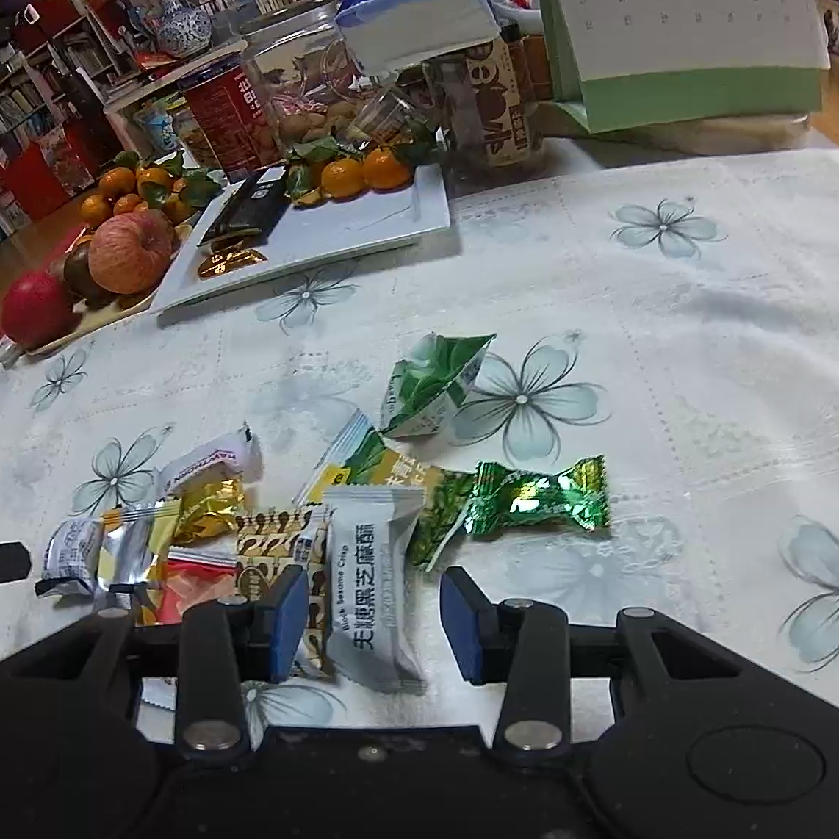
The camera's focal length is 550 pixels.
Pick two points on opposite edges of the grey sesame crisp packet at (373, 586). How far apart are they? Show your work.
Actual size ~ 8.0 cm
Edge pixels: (372, 486), (375, 691)
Apparent size = sqrt((375 - 372)**2 + (691 - 486)**2) = 205 px
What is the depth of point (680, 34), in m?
0.280
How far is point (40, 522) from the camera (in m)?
0.324
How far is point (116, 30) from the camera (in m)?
1.888
